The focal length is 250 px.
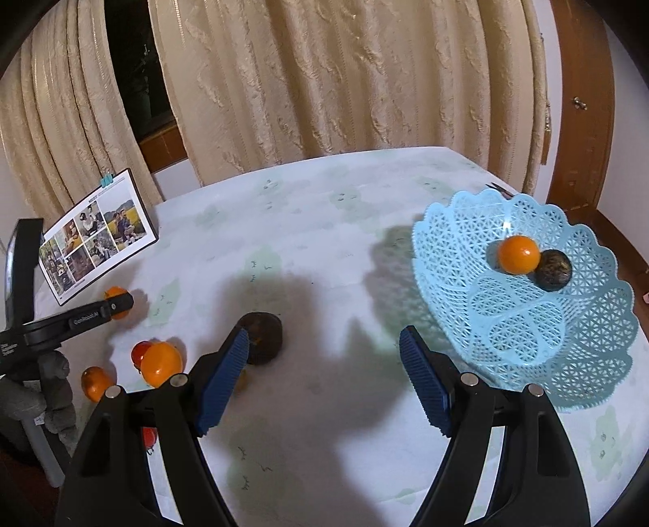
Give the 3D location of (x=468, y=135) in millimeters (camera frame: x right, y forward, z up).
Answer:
(471, 621, 420)

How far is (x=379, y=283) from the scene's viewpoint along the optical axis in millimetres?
216

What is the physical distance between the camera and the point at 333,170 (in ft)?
1.359

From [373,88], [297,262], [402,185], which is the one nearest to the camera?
[297,262]

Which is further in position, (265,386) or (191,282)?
(191,282)

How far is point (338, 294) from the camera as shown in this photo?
0.215 m

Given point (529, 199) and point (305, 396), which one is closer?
point (305, 396)

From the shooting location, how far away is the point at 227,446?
0.129 meters

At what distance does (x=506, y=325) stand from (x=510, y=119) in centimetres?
80.0

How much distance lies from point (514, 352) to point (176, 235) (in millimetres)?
455

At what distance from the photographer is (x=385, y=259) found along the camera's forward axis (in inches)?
9.31

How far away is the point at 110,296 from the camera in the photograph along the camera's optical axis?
0.629 feet

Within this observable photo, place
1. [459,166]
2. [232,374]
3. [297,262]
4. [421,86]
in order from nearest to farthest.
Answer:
[232,374] < [297,262] < [459,166] < [421,86]

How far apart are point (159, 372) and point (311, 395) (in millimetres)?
120

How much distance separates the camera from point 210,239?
12.72 inches

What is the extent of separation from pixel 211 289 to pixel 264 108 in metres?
0.452

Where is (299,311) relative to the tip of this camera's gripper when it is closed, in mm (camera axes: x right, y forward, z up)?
(-20, 79, -2)

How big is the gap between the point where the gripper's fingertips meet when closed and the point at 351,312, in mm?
73

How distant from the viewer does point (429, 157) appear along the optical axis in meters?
0.409

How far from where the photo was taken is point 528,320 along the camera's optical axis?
14.8 centimetres

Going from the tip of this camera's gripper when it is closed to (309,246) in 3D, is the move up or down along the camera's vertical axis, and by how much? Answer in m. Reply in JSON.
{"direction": "up", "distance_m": 0.058}

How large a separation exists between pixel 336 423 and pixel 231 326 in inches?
4.88

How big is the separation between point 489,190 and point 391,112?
1.855 feet

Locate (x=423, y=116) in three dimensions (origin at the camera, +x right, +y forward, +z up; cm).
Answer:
(31.0, 61.9, 45.6)

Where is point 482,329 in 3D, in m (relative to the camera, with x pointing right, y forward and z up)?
(0.122, 0.157, -0.048)

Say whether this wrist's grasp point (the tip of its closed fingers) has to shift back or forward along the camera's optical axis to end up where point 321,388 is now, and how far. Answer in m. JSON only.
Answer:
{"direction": "forward", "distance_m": 0.026}

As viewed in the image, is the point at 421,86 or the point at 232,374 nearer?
the point at 232,374
